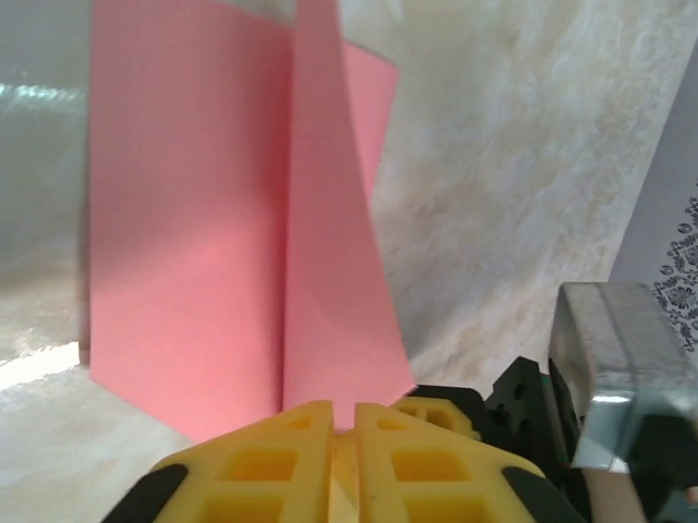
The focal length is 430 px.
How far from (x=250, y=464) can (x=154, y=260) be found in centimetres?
6.5

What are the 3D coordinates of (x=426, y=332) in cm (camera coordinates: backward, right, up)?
(-24.0, 4.7, -3.8)

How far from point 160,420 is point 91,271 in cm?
5.6

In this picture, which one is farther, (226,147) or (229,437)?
(226,147)

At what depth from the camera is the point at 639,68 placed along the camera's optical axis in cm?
33.7

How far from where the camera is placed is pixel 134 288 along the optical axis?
11.3cm

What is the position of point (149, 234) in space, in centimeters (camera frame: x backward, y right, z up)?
(-11.1, -5.0, 0.8)

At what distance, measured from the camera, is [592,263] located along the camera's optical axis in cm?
45.0

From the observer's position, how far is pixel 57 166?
0.091 metres

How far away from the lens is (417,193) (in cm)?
18.7

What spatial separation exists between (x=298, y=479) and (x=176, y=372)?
8.4 cm

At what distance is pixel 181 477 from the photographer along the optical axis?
0.060 meters

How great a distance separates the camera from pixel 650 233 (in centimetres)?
57.8

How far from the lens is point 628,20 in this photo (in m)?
0.286

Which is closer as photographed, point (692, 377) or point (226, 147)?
point (692, 377)

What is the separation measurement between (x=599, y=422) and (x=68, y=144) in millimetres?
132

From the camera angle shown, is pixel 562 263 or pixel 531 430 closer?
pixel 531 430

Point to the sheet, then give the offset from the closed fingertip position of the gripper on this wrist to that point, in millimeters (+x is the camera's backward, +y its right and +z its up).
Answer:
[185,229], offset (-23, -43, 44)
